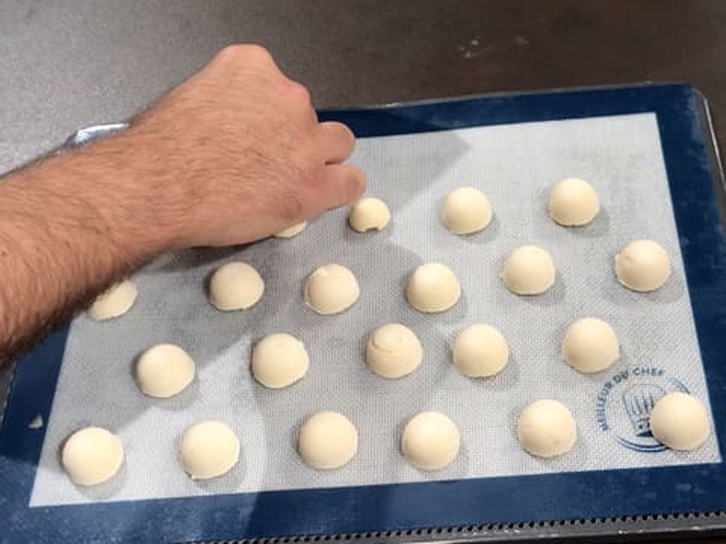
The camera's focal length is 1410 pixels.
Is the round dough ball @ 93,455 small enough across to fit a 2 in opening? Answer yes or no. Yes.
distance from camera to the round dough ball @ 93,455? 71.6 cm.
